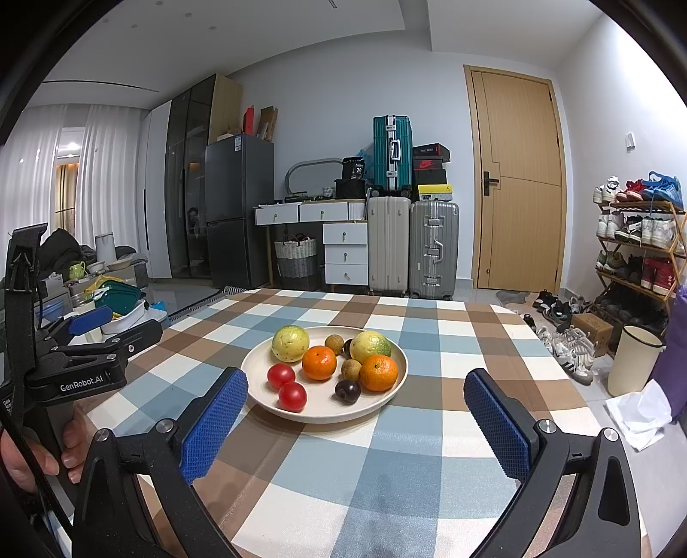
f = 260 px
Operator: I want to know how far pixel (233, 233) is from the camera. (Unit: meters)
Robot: 2.130 m
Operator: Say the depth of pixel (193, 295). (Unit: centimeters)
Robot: 221.1 cm
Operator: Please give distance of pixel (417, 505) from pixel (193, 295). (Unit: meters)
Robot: 2.638 m
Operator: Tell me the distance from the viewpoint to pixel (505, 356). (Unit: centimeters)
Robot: 34.5 cm
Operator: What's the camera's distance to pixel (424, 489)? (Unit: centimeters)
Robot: 15.9 cm
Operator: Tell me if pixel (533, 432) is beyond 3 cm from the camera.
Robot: yes
